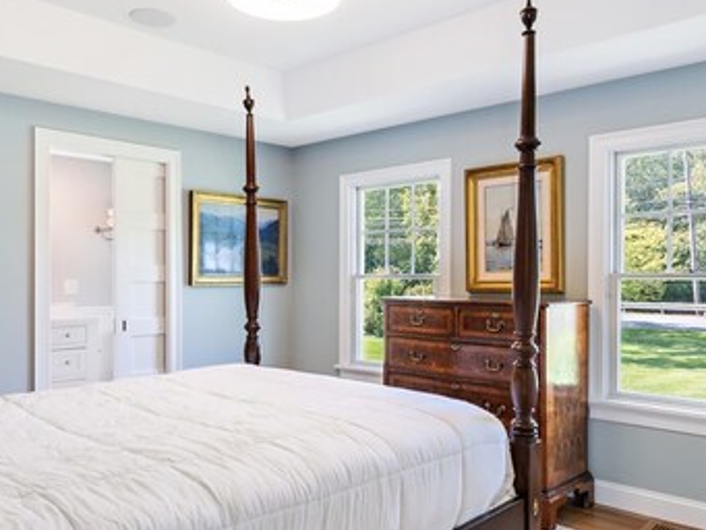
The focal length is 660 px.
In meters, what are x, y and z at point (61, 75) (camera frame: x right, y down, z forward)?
(-1.54, -0.99, 3.63)

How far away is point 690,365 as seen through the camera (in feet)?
11.1

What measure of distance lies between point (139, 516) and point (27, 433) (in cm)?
79

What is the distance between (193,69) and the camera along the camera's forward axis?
4.10 metres

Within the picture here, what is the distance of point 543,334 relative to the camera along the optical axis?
3.26 meters

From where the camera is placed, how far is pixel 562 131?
12.7 feet

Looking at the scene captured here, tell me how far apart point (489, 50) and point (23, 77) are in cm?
245

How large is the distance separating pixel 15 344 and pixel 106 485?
116 inches

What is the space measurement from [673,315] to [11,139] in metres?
3.84

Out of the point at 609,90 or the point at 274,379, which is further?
the point at 609,90

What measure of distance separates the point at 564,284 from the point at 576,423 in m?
0.80

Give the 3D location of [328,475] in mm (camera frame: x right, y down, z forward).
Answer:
(-60, 515, 1591)

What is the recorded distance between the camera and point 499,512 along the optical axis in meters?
2.16

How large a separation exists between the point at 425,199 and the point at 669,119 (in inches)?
66.3

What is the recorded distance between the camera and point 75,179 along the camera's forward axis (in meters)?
6.27

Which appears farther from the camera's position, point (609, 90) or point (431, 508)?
point (609, 90)

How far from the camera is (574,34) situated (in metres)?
3.16

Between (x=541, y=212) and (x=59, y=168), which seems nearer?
(x=541, y=212)

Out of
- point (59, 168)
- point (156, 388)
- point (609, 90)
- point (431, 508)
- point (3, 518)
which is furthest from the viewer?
point (59, 168)

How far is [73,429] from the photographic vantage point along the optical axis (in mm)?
1922

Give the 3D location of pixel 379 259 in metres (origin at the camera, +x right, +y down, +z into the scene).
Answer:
(0.20, -0.03, 4.98)

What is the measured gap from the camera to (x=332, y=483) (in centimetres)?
159

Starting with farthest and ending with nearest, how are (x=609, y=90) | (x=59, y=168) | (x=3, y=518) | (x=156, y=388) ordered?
(x=59, y=168) → (x=609, y=90) → (x=156, y=388) → (x=3, y=518)
